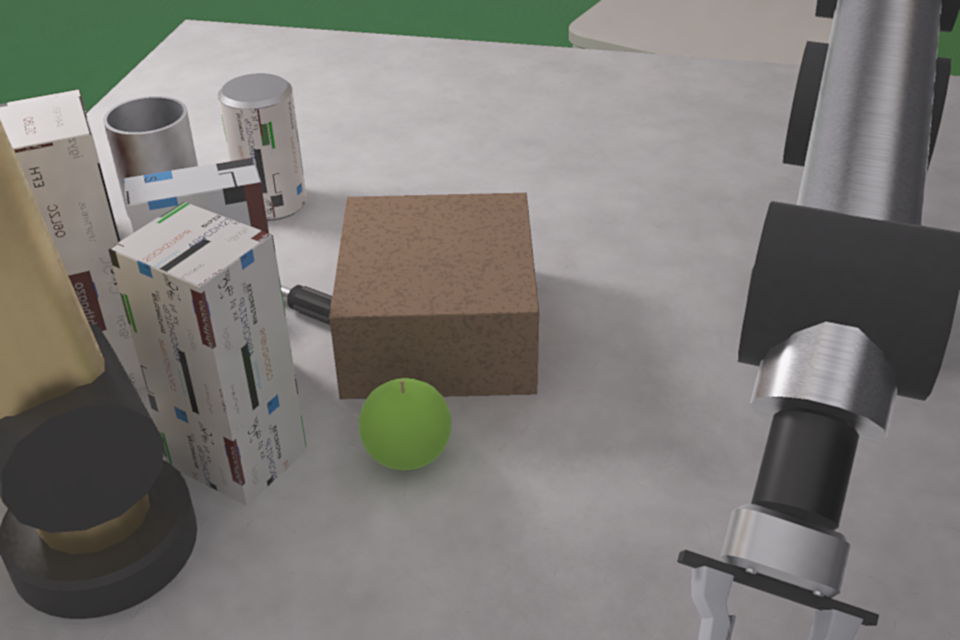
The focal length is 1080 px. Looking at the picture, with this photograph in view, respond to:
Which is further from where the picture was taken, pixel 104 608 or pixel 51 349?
pixel 104 608

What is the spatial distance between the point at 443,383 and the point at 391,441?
0.322 feet

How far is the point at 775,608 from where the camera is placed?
66.3 cm

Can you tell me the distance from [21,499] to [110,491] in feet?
0.160

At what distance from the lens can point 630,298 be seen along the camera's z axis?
91.3cm

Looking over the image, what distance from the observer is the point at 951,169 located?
3.517ft

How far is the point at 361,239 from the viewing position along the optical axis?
0.847 meters

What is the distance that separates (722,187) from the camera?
1.052 metres

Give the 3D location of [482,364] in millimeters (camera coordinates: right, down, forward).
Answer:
(2, 33, 799)

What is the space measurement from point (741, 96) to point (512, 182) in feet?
1.030

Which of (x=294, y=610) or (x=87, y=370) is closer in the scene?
(x=87, y=370)

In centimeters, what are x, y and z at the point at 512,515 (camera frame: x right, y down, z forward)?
(2.2, 13.1, 72.5)

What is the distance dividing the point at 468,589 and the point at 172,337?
0.241 m

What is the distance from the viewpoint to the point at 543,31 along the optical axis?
113.30 inches

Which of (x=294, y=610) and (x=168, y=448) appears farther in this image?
(x=168, y=448)

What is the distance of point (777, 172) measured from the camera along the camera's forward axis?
42.22 inches

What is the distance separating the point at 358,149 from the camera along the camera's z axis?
1.121m
